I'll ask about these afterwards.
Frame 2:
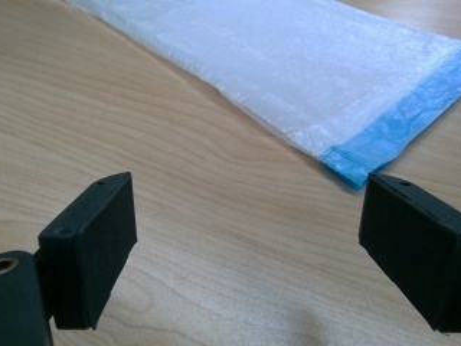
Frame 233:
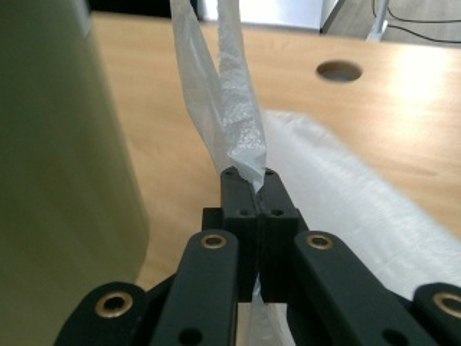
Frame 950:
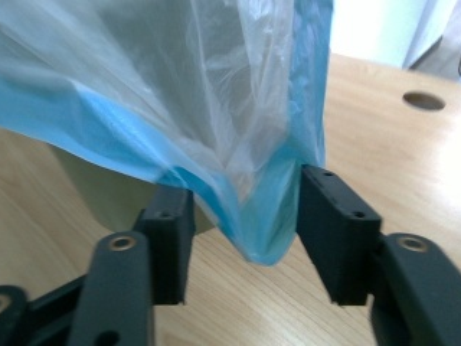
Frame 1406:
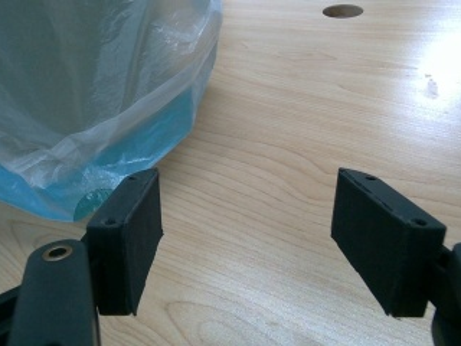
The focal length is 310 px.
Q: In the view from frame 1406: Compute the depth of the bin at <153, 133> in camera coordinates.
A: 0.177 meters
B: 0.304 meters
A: A
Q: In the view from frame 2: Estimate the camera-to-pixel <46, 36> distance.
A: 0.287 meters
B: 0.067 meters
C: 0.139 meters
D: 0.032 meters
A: A
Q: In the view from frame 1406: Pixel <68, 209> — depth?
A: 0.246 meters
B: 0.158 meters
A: B
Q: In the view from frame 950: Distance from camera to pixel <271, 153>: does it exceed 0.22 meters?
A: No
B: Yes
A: A
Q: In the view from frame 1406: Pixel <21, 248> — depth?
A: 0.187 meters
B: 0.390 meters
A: A
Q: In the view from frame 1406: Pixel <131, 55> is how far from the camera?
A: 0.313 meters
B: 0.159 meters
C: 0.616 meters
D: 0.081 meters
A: B
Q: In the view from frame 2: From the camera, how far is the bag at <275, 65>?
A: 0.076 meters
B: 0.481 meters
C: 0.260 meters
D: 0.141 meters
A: C
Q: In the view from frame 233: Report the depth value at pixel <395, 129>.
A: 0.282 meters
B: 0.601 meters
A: A
